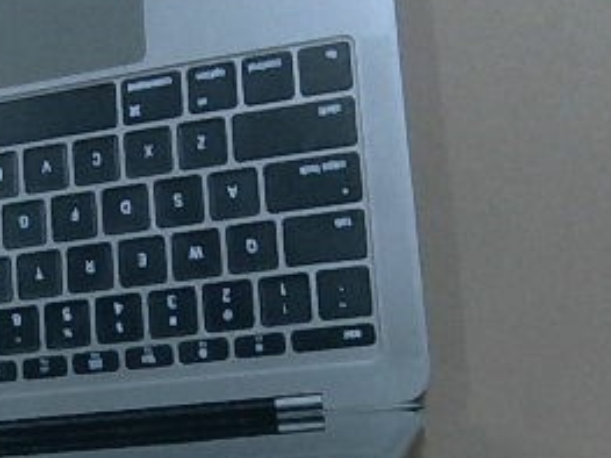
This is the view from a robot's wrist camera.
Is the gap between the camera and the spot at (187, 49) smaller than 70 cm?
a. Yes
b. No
a. Yes
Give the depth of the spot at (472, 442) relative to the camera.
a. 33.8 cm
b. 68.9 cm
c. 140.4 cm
a. 33.8 cm
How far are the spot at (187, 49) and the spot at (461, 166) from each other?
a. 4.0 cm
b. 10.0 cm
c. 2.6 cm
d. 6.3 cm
b. 10.0 cm
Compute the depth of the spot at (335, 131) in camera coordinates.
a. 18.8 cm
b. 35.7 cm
b. 35.7 cm
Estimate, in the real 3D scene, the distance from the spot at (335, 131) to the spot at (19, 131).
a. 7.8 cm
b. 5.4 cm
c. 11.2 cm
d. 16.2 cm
c. 11.2 cm
